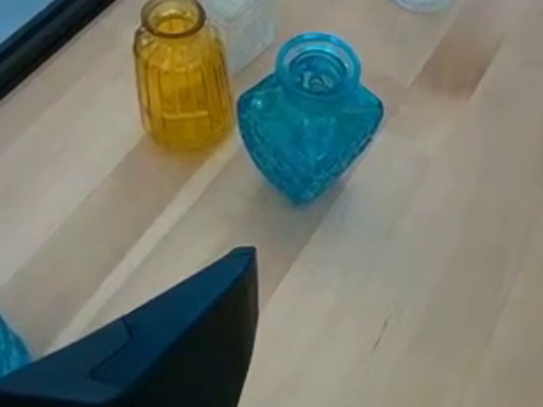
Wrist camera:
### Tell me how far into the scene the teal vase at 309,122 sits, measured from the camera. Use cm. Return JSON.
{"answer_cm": 32.6}

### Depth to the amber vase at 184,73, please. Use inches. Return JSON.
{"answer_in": 14.1}

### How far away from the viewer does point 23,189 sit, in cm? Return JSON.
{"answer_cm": 41.1}

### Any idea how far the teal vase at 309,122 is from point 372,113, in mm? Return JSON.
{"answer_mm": 42}

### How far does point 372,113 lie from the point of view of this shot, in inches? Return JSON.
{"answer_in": 13.4}

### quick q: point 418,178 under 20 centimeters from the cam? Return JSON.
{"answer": false}

